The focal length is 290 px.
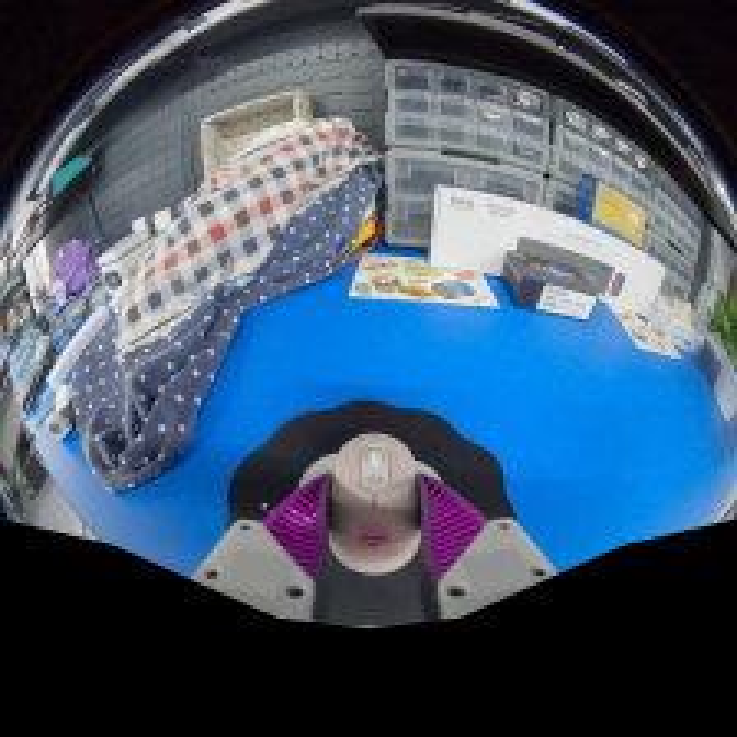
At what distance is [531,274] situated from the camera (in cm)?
35.0

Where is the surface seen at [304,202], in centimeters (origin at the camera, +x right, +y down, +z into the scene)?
(-9.2, -23.4, 35.2)

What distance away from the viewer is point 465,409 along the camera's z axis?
0.826ft

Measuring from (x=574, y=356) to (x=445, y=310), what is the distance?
0.19m

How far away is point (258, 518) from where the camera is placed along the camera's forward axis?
0.18 metres

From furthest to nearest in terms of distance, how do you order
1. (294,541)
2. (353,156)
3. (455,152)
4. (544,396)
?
(353,156), (455,152), (544,396), (294,541)

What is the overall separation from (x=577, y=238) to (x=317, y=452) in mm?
504

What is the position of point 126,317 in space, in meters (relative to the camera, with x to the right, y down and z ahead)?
(-0.298, -0.061, 0.252)

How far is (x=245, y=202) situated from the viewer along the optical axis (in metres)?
0.29

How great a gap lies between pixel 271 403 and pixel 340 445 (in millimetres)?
82

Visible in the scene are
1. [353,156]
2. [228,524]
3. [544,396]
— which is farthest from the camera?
[353,156]

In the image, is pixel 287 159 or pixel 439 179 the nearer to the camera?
pixel 287 159

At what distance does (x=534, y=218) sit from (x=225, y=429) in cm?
50.5

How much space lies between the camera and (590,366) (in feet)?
0.95

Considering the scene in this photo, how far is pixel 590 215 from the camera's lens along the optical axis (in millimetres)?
315

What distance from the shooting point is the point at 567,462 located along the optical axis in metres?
0.20

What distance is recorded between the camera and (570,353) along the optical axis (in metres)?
0.31

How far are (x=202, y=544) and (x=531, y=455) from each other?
0.28 m

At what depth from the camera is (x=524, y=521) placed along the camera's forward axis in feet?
0.56

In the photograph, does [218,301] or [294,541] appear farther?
[218,301]

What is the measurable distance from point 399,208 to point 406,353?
301 millimetres

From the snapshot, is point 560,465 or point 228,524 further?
point 560,465

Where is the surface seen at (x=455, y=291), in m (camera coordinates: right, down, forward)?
(0.127, -0.112, 0.400)
